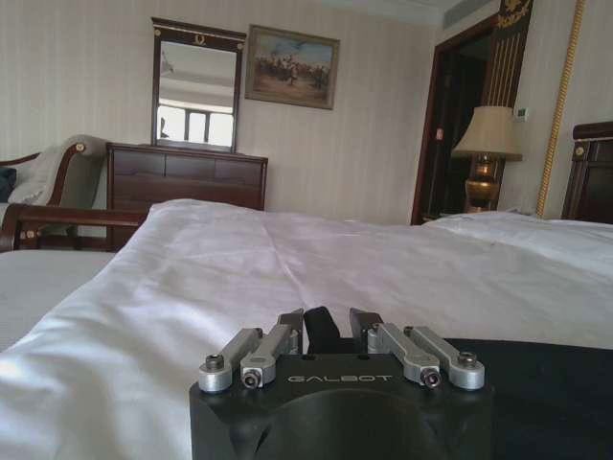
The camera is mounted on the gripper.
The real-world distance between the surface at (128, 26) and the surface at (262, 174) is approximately 1.61 m.
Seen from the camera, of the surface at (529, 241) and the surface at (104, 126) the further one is the surface at (104, 126).
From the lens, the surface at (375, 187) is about 3.73 m away.
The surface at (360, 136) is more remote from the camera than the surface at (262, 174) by 0.63 m.
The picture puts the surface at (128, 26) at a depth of 2.99 m.
